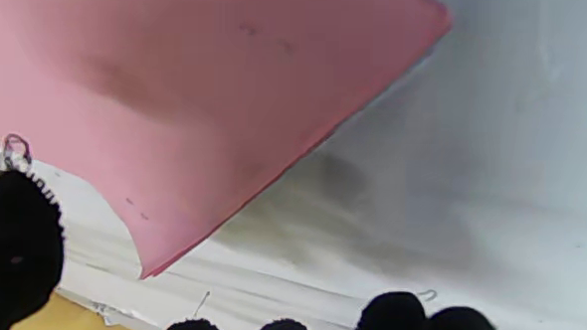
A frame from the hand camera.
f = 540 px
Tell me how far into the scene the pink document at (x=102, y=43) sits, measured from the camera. About 5.0 in.
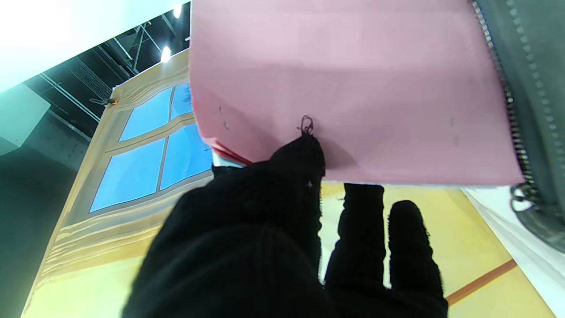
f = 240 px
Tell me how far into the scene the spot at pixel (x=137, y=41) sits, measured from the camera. About 141.7 in.
